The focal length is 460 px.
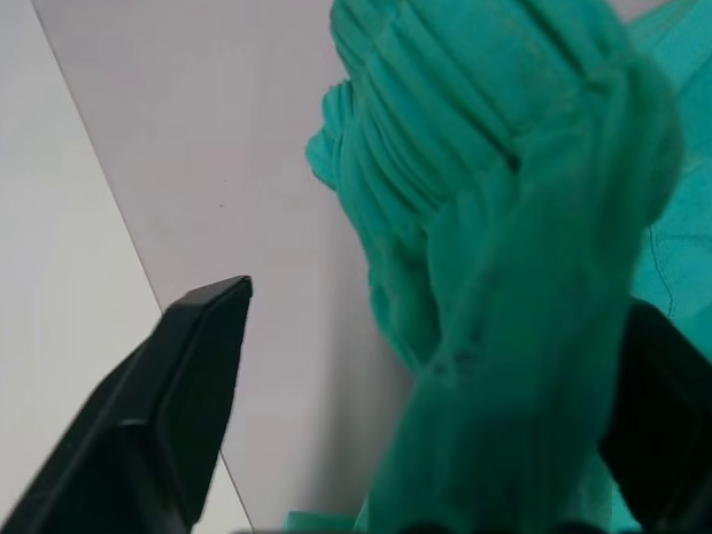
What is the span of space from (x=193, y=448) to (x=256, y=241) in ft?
0.686

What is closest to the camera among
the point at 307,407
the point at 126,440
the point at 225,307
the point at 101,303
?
the point at 126,440

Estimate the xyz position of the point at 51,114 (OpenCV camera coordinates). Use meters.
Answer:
(-0.248, -0.124, 0.362)

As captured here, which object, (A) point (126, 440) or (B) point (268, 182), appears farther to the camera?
(B) point (268, 182)

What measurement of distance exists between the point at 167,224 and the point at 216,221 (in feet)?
0.134

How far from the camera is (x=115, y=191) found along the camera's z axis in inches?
12.69

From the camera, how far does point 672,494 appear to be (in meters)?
0.066

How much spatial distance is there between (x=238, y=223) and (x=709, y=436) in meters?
0.253

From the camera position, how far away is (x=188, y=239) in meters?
0.291

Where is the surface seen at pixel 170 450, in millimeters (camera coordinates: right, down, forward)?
(-26, 26, 62)

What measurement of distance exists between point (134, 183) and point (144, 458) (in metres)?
0.297

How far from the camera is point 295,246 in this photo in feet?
0.851

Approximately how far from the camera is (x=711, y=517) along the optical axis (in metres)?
0.061

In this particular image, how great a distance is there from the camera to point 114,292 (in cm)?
31.0

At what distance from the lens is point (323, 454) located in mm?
239

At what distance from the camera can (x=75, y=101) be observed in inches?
13.89

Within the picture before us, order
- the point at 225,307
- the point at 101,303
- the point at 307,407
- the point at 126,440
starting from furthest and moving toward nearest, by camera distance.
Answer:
the point at 101,303
the point at 307,407
the point at 225,307
the point at 126,440

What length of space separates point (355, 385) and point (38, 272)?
27.2 centimetres

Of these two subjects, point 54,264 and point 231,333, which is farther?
point 54,264

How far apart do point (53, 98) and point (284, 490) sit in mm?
354

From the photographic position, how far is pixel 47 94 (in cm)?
36.7

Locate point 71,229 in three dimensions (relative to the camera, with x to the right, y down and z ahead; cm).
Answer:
(-21.3, -2.9, 33.5)

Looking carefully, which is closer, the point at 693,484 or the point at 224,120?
the point at 693,484
